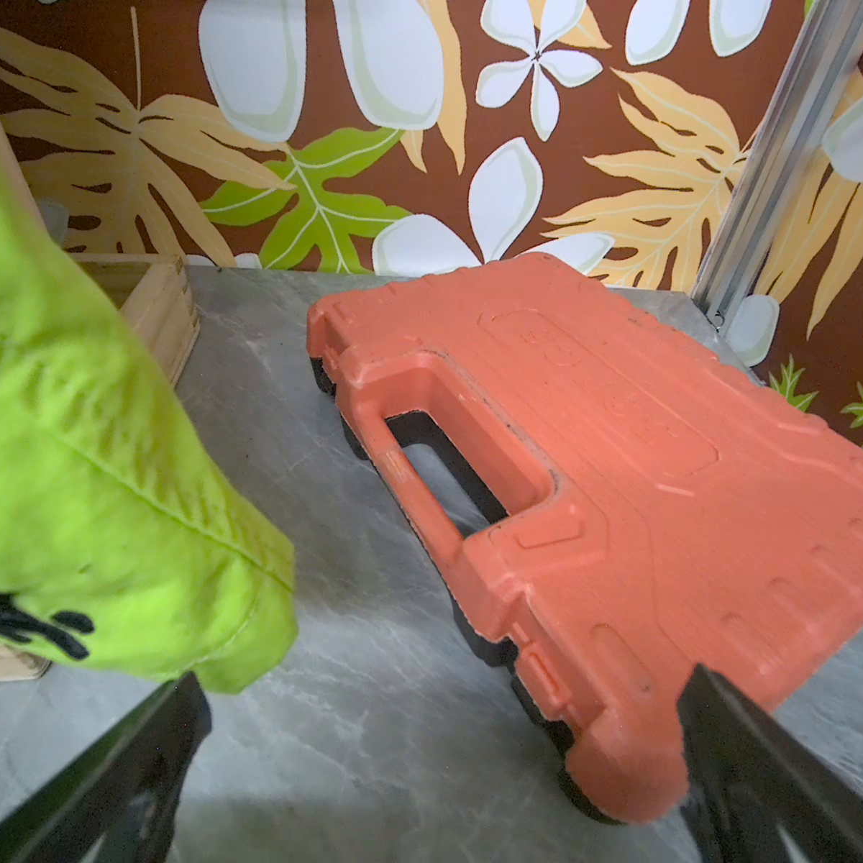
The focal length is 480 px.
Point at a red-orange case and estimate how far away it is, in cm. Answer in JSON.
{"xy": [708, 534], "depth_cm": 17.8}
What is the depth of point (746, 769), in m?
0.08
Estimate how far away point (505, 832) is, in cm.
15.8
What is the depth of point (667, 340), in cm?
27.3
